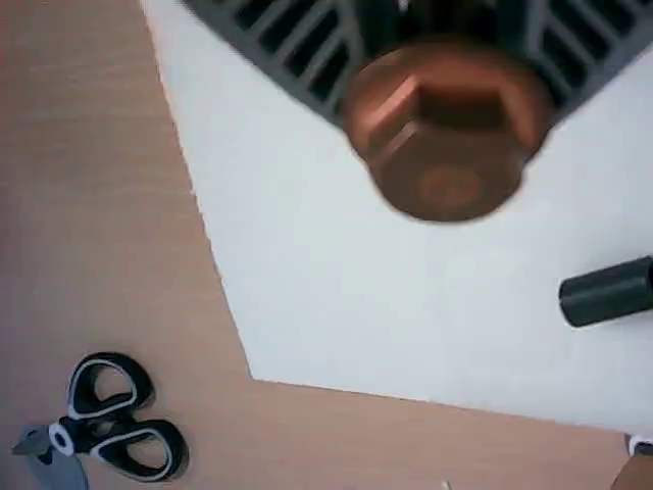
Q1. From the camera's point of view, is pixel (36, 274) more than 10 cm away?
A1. yes

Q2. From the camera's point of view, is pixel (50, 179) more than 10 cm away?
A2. yes

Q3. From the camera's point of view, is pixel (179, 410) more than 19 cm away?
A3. yes

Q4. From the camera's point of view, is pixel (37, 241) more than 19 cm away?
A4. yes

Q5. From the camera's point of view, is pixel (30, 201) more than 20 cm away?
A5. yes

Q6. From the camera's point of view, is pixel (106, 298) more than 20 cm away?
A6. yes

